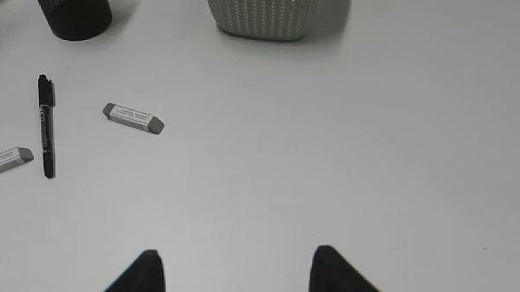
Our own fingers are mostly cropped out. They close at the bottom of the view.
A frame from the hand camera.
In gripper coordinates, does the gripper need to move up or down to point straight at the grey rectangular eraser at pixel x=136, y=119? Shift down.
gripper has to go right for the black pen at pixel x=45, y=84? no
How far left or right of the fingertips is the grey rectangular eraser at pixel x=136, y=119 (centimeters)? It's 10.2 centimeters to the left.
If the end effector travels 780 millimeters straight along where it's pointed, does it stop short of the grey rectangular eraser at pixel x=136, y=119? no
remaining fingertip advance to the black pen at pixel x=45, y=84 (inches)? Still 15.2 inches.
